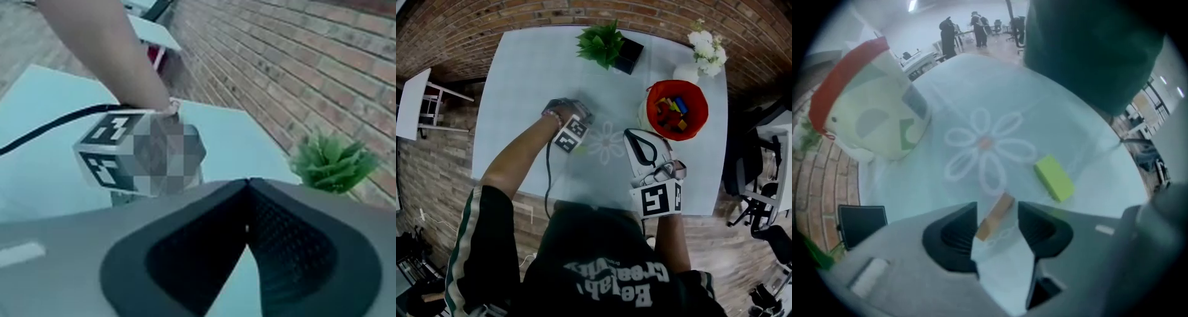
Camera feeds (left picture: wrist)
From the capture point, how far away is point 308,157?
14.26 inches

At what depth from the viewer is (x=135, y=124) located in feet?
0.726

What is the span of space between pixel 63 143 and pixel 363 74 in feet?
2.557

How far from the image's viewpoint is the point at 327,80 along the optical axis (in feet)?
2.031

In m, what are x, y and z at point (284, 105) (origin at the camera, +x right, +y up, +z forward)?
(0.316, 0.184, 0.798)

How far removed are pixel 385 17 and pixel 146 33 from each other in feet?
5.480

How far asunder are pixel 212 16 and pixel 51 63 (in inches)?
78.19

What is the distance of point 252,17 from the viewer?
100.5 cm

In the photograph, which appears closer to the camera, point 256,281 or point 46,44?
point 256,281

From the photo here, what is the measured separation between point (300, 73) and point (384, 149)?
39.5 cm

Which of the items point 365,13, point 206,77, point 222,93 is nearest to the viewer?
point 365,13

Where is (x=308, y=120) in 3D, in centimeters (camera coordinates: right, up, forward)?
(35.8, 10.8, 69.5)

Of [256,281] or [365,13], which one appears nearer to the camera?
[256,281]

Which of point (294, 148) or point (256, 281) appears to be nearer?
point (256, 281)

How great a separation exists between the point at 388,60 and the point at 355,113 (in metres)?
0.176

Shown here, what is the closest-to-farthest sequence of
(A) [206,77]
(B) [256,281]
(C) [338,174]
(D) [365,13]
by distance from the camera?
(C) [338,174], (B) [256,281], (D) [365,13], (A) [206,77]

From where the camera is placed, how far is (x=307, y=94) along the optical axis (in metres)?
0.696

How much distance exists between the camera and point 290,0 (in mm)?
751

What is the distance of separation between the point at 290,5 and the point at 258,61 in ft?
0.967

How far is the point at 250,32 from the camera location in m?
1.009

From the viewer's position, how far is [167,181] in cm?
24.7

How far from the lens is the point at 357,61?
0.513 m

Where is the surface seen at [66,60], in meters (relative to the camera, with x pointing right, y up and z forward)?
(-1.619, 1.028, 2.500)
